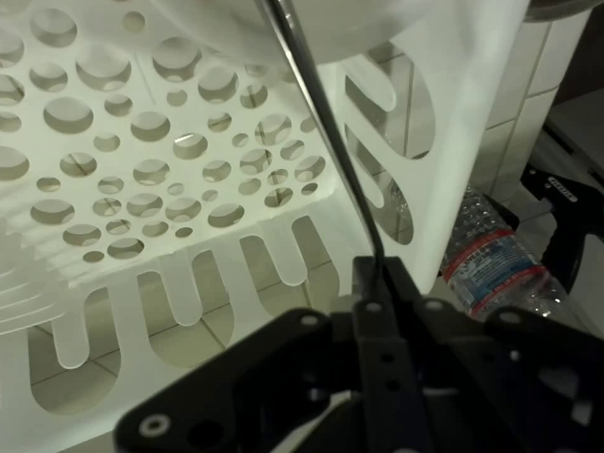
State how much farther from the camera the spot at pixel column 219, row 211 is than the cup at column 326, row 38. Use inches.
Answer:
Just about 7.7 in.
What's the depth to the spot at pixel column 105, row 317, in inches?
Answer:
Around 15.7 in.
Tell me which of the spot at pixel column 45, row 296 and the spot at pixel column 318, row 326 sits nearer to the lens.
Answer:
Pretty sure it's the spot at pixel column 318, row 326.
